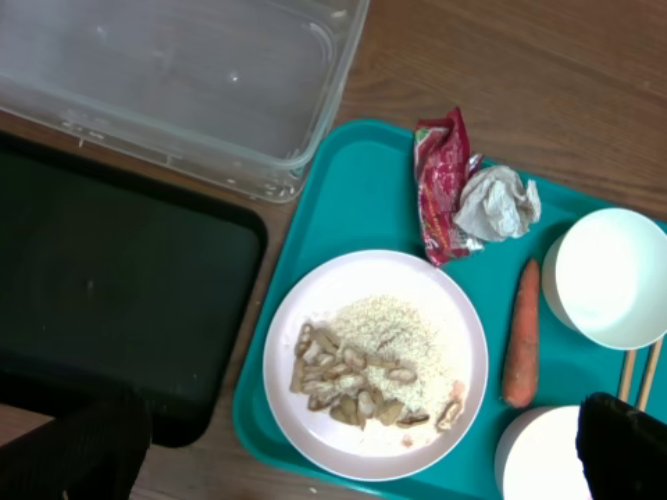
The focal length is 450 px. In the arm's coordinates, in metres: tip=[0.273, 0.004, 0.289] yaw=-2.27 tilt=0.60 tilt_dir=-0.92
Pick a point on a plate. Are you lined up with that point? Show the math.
Plate: pixel (366, 272)
Where the gripper would land if lowered straight down: (312, 335)
Offset right in the picture: about 0.044 m
Offset up in the picture: about 0.054 m
Picture right, in the arm's axes = (cos(yaw), sin(yaw)) = (cos(-2.27), sin(-2.27)) = (-0.644, -0.765)
Picture up, in the arm's axes = (-sin(yaw), cos(yaw)) = (0.765, -0.644)
Move = offset right * picture right + offset up * picture up = 0.044 * (-0.644, -0.765) + 0.054 * (0.765, -0.644) = (0.013, -0.068) m
Target = tip + move = (0.273, 0.004) + (0.013, -0.068) = (0.286, -0.064) m
Length of the move = sqrt(0.013^2 + (-0.068)^2) = 0.069 m
Lined up (within 0.02 m)? 0.069 >= 0.02, so no
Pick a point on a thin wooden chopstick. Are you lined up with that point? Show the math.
Thin wooden chopstick: pixel (649, 375)
Where the gripper would land if lowered straight down: (312, 335)
Offset right in the picture: about 0.314 m
Offset up in the picture: about -0.036 m
Picture right, in the arm's axes = (cos(yaw), sin(yaw)) = (cos(-2.27), sin(-2.27)) = (-0.644, -0.765)
Picture up, in the arm's axes = (-sin(yaw), cos(yaw)) = (0.765, -0.644)
Move = offset right * picture right + offset up * picture up = 0.314 * (-0.644, -0.765) + (-0.036) * (0.765, -0.644) = (-0.230, -0.217) m
Target = tip + move = (0.273, 0.004) + (-0.230, -0.217) = (0.043, -0.213) m
Length of the move = sqrt((-0.230)^2 + (-0.217)^2) = 0.316 m
Lined up (within 0.02 m)? 0.316 >= 0.02, so no
